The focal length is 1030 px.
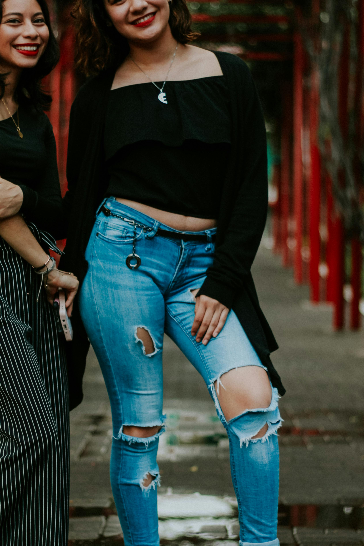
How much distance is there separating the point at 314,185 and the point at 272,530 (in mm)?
13550

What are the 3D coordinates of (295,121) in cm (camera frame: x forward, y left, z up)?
(2061, -224, 301)

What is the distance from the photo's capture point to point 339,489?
4835mm

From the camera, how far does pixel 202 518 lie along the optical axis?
4.34 metres

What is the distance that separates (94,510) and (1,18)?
229 cm

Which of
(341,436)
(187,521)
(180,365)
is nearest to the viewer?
(187,521)

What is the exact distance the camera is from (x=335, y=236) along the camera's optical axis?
12.2 m

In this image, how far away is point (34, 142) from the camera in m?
3.08

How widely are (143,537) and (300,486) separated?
1983mm

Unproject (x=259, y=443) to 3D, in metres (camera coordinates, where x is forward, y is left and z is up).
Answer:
(2.89, -0.22, -0.48)

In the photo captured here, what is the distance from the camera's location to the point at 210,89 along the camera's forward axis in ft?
10.0

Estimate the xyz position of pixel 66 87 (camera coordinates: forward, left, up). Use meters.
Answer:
(19.46, 2.17, 3.48)

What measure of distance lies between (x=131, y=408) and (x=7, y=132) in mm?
881

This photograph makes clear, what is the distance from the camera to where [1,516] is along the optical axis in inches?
110

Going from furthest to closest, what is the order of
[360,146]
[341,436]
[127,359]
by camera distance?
[360,146] > [341,436] > [127,359]

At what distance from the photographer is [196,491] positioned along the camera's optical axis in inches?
190

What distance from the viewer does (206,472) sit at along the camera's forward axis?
17.1 feet

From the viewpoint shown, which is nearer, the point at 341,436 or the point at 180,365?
the point at 341,436

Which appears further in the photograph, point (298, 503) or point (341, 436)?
point (341, 436)

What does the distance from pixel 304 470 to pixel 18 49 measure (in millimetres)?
2949

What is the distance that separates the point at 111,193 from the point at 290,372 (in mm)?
5981

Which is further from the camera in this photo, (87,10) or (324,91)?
(324,91)

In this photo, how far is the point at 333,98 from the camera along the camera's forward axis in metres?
11.5
